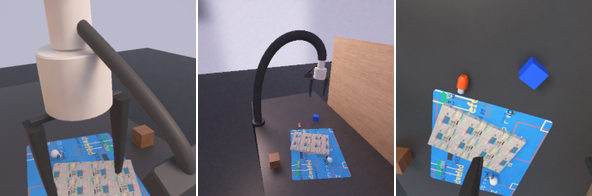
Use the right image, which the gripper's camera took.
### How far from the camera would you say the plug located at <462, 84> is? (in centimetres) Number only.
31.8

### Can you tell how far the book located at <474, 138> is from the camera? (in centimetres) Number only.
40.7

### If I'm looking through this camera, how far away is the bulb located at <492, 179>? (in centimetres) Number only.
47.3

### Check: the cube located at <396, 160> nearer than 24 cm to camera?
no

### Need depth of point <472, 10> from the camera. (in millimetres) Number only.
266

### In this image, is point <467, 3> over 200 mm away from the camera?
yes

